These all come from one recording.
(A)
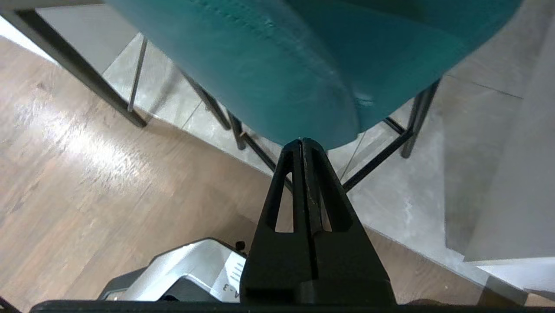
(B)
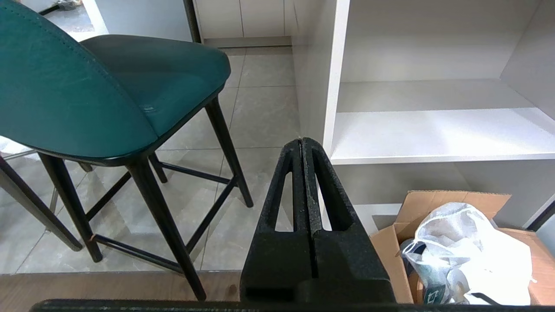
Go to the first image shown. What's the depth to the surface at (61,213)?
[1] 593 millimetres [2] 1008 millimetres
[2] 1008 millimetres
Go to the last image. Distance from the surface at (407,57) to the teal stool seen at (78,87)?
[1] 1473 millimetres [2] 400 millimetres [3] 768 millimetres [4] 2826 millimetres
[3] 768 millimetres
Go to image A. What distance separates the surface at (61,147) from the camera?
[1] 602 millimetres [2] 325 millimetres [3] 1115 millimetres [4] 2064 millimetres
[3] 1115 millimetres
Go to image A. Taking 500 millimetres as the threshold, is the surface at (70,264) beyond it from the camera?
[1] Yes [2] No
[1] Yes
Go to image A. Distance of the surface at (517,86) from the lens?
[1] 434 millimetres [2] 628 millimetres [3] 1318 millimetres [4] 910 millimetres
[4] 910 millimetres
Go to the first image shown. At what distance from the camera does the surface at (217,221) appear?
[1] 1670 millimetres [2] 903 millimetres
[2] 903 millimetres
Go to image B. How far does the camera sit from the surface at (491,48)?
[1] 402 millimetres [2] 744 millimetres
[2] 744 millimetres
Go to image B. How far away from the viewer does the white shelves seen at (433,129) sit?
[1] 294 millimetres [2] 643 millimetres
[2] 643 millimetres
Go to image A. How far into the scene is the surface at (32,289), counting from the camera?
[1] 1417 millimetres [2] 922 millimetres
[2] 922 millimetres
